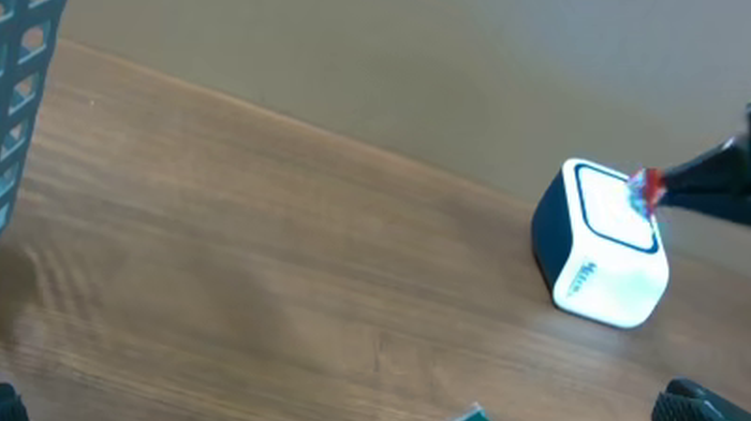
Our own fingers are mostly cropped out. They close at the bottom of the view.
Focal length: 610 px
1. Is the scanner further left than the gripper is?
no
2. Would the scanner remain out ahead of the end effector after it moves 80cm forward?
no
